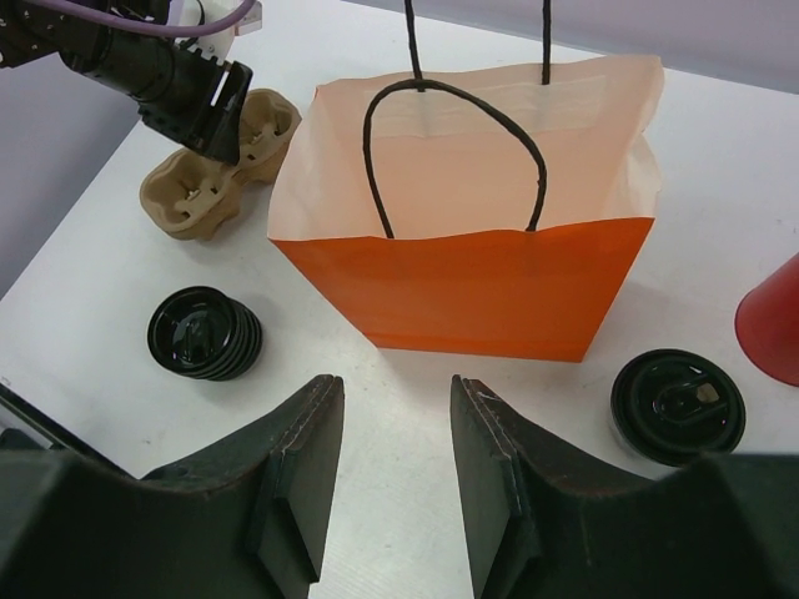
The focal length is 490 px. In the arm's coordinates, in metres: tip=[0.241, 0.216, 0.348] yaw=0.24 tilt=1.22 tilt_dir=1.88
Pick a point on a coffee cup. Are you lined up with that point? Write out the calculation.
Coffee cup: pixel (677, 404)
Where the gripper would land if lowered straight down: (460, 439)
Error right in the picture ≈ 0.164 m
Error up in the picture ≈ 0.013 m
Picture right, in the arm's axes = (cos(yaw), sin(yaw)) = (cos(0.24), sin(0.24)) = (0.971, 0.238)
Picture up, in the arm's axes = (-sin(yaw), cos(yaw)) = (-0.238, 0.971)
Move = error right × picture right + error up × picture up = 0.164 × (0.971, 0.238) + 0.013 × (-0.238, 0.971) = (0.156, 0.052) m
Goal = tip + move = (0.241, 0.216) + (0.156, 0.052) = (0.397, 0.268) m
Distance to move = √(0.156² + 0.052²) = 0.164 m
Lined up (within 0.02 m)? 0.164 ≥ 0.02, so no
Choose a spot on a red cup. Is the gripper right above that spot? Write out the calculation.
Red cup: pixel (777, 327)
Where the gripper would land if lowered straight down: (460, 439)
Error right in the picture ≈ 0.266 m
Error up in the picture ≈ 0.079 m
Picture right, in the arm's axes = (cos(yaw), sin(yaw)) = (cos(0.24), sin(0.24)) = (0.971, 0.238)
Picture up, in the arm's axes = (-sin(yaw), cos(yaw)) = (-0.238, 0.971)
Move = error right × picture right + error up × picture up = 0.266 × (0.971, 0.238) + 0.079 × (-0.238, 0.971) = (0.239, 0.140) m
Goal = tip + move = (0.241, 0.216) + (0.239, 0.140) = (0.480, 0.356) m
Distance to move = √(0.239² + 0.140²) = 0.277 m
Lined up (within 0.02 m)? 0.277 ≥ 0.02, so no
